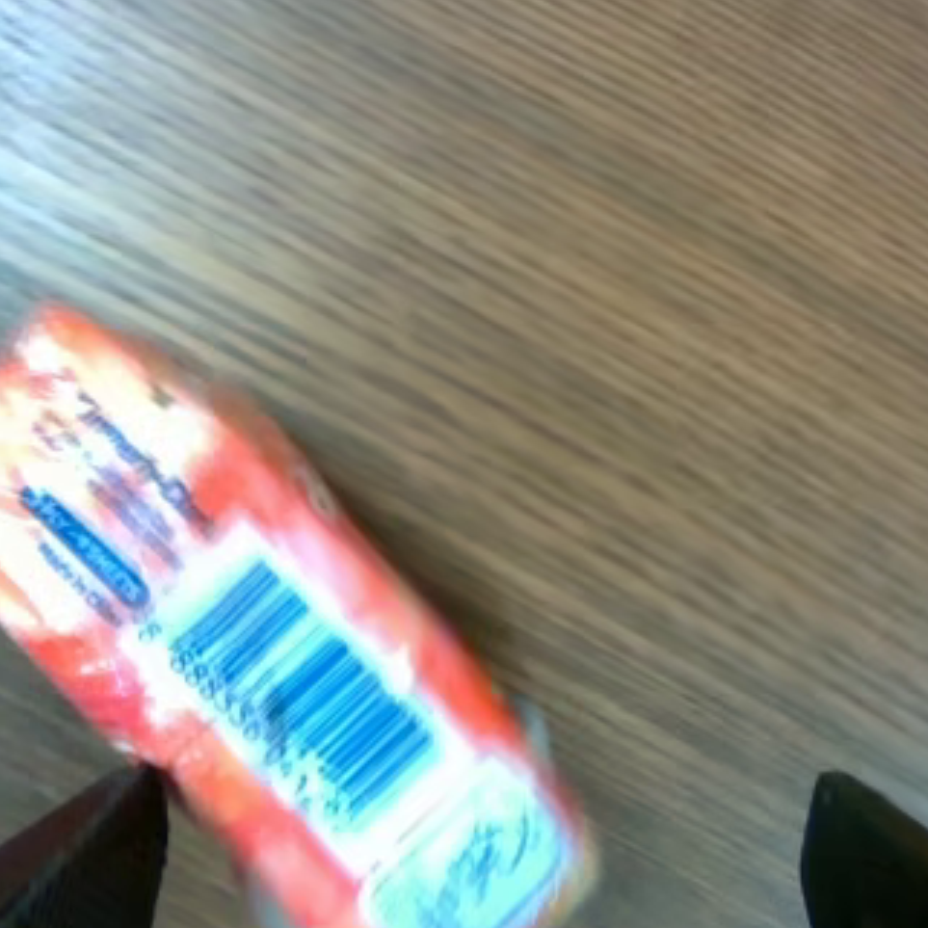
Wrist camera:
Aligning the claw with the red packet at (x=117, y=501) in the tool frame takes 3.3 centimetres left and 3.4 centimetres up.
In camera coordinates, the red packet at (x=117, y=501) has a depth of 8.4 centimetres.
